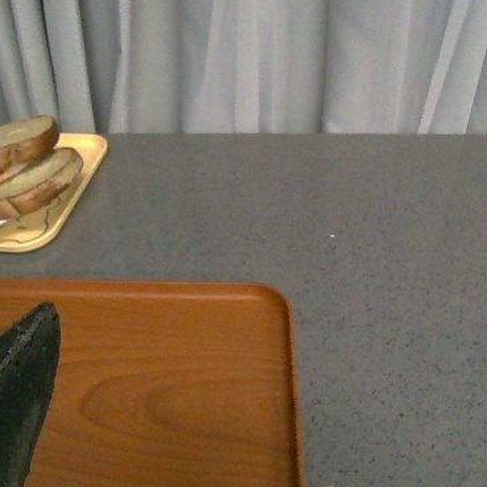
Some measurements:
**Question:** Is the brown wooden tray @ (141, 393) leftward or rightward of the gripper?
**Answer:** left

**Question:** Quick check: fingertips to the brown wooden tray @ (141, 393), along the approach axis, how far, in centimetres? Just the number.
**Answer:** 17.0

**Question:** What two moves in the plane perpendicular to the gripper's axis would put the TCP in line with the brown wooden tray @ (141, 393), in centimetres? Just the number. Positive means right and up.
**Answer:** -7.2, -22.6

